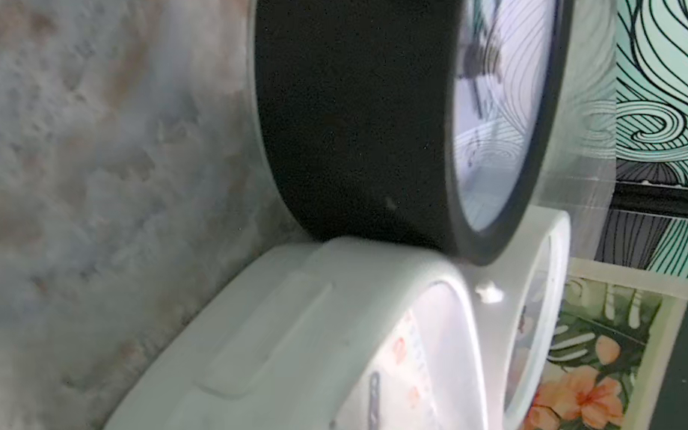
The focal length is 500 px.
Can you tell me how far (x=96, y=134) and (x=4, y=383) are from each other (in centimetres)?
3.8

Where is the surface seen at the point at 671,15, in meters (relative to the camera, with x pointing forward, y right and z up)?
(0.519, 0.280, 0.158)

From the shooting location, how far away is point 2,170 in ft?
0.209

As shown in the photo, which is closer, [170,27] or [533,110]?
[170,27]

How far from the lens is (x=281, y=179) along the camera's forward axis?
114 millimetres

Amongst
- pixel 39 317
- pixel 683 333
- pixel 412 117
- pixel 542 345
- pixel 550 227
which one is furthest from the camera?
pixel 683 333

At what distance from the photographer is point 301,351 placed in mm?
81

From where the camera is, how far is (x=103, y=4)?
0.249 feet

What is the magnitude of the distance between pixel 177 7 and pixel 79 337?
5.5 centimetres

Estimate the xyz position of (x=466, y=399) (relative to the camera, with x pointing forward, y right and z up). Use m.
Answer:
(0.129, 0.030, -0.044)

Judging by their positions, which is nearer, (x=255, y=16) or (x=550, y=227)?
(x=255, y=16)

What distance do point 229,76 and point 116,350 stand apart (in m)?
0.054

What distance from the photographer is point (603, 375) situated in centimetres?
28.7

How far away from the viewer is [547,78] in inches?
5.55

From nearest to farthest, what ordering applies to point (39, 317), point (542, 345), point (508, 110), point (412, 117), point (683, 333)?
point (39, 317) → point (412, 117) → point (508, 110) → point (542, 345) → point (683, 333)

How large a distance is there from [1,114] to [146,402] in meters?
0.049

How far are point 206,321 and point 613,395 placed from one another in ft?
0.849

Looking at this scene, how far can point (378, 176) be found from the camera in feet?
0.324

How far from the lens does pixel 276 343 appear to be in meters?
0.084

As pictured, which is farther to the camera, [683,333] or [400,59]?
[683,333]

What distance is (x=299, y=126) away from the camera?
10.3 cm

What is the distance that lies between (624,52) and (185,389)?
0.599m

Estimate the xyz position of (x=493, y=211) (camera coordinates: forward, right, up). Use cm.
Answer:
(13.0, 3.5, 0.0)
